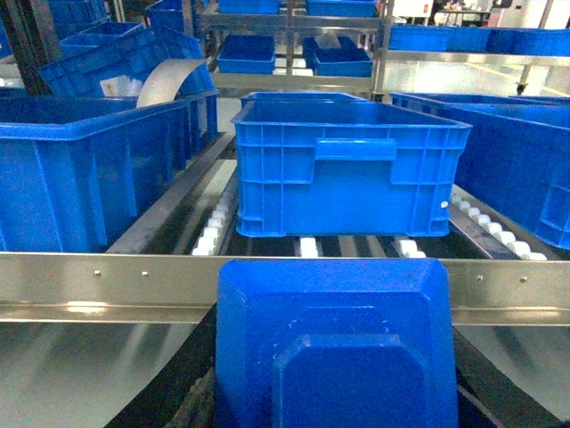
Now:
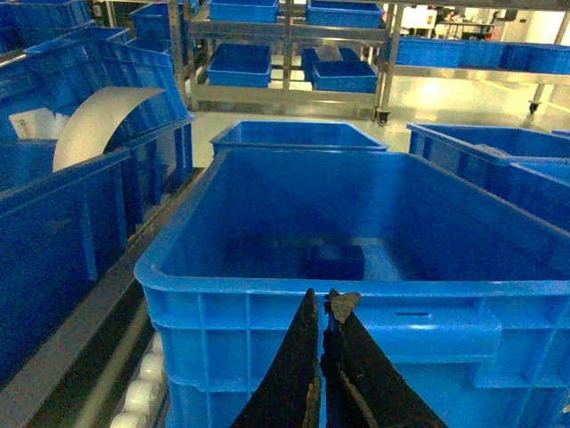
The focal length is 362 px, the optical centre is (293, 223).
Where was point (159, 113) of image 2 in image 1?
[197, 83]
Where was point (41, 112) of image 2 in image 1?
[122, 78]
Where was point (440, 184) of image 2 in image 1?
[397, 115]
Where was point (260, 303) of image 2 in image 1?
[288, 133]
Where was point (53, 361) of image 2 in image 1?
[165, 206]
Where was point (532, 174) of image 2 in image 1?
[461, 110]
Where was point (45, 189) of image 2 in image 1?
[154, 111]
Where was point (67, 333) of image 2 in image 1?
[167, 198]
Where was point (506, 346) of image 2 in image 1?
[404, 160]
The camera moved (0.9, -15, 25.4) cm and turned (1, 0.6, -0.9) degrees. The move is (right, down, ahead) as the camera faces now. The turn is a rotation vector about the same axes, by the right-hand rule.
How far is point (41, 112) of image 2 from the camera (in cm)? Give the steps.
Same point in image 1: (122, 78)
Lens distortion: small
Without the rotation = (122, 78) rotated by (-1, -0.6, 0.9) degrees = (121, 82)
Disparity in x = 121 - 41 = 80 px
Pixels from centre = 121 - 293 = -172 px
Depth = (focal length · move right - pixels from centre · move ahead) / disparity = (362 · 0.9 - (-172) · 25.4) / 80 = (325.8 - (-4368.8)) / 80 = 4694.6 / 80 = 58.7 cm
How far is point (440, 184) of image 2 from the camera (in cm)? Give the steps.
Same point in image 1: (397, 115)
Lens distortion: small
Without the rotation = (397, 115) rotated by (-1, -0.6, 0.9) degrees = (394, 124)
Disparity in y = 124 - 184 = -60 px
Pixels from centre = 124 - 223 = -99 px
Depth = (focal length · move down - pixels from centre · move ahead) / disparity = (362 · (-15) - (-99) · 25.4) / (-60) = (-5430 - (-2514.6)) / (-60) = -2915.4 / (-60) = 48.6 cm
